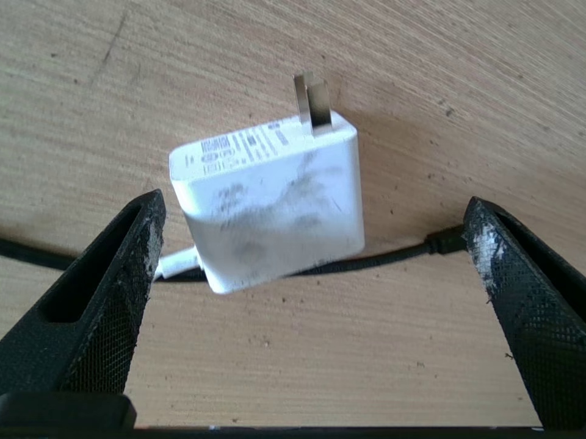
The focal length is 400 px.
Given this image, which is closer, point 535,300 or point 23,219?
point 535,300

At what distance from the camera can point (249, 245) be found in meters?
0.126

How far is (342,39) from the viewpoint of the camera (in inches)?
5.79

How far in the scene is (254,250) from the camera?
0.127 metres

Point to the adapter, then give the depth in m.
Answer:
(270, 202), 0.120 m

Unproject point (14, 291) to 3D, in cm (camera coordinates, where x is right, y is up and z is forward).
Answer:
(-11.1, -2.9, 15.4)

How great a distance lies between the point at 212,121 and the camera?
0.147 m

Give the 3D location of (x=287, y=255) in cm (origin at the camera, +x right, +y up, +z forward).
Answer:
(-0.2, -1.2, 13.1)

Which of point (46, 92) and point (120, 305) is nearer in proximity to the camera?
point (120, 305)

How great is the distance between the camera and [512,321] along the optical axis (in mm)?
104

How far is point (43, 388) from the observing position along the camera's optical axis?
0.063 metres

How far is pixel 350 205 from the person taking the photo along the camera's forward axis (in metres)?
0.127

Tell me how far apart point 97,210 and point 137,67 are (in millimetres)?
56

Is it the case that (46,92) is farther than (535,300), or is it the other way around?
(46,92)

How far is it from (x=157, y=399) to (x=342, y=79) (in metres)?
0.176

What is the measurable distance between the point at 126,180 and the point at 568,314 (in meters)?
0.141

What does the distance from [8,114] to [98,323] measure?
3.61 inches

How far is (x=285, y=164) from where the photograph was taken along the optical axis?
0.116 meters

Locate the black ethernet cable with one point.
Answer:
(393, 256)
